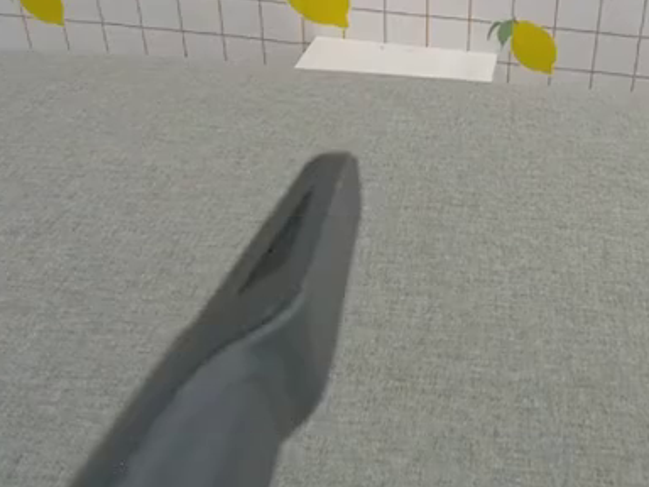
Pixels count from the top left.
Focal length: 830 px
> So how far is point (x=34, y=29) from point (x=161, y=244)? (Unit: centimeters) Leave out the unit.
84.7
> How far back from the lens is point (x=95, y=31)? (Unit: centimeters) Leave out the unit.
108.7
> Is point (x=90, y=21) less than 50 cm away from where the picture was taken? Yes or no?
No.
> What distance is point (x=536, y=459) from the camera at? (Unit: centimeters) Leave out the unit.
24.7
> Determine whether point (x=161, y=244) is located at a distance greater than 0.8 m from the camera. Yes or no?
No.
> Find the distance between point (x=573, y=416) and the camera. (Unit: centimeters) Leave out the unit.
25.7
